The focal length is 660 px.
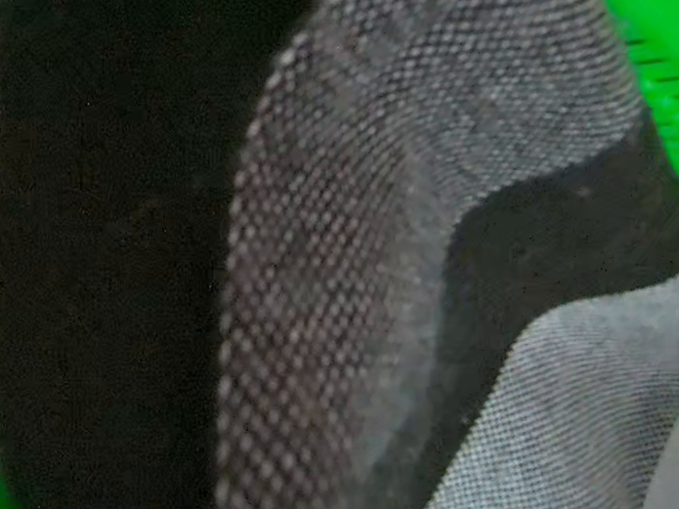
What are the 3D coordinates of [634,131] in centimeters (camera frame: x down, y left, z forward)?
(-2.2, -5.3, 13.0)

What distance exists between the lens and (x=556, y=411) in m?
0.192

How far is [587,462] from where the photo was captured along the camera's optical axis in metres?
0.198

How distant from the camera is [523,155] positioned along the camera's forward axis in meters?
0.115

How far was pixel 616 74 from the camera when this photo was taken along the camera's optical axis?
0.378ft

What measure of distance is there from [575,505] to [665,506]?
3.4cm

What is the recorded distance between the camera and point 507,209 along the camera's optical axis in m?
0.127

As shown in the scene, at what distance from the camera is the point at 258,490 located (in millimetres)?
64

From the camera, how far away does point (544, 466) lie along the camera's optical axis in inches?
7.52

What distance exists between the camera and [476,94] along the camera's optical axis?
0.097 meters

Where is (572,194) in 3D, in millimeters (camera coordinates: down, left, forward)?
(-12, -43, 135)

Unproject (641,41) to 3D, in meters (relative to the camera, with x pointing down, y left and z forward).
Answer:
(-0.040, -0.057, 0.136)

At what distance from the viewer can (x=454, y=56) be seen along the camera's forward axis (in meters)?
0.090
